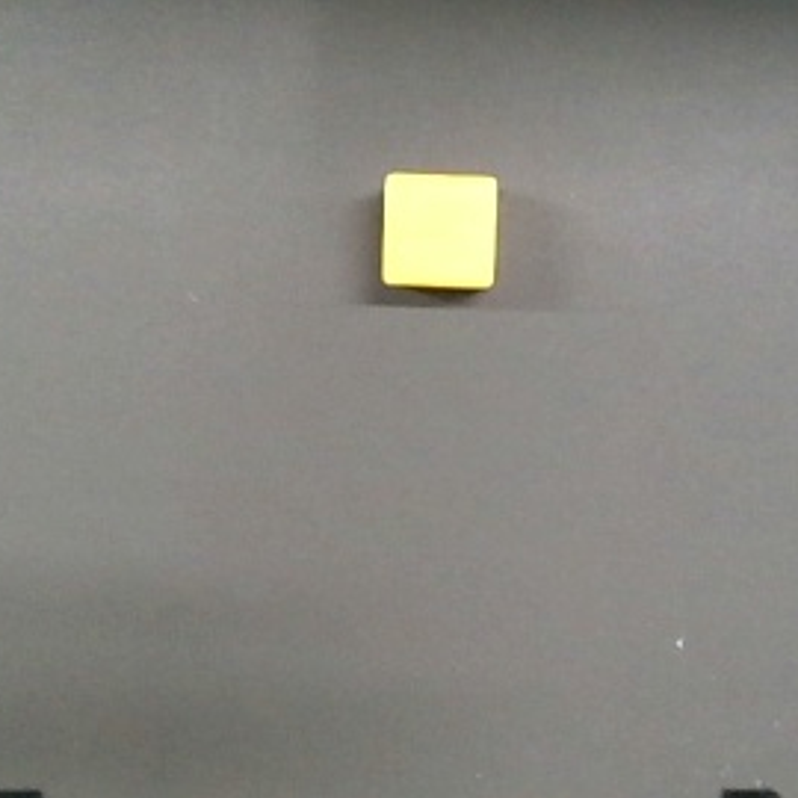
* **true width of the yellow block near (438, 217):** 4.9 cm
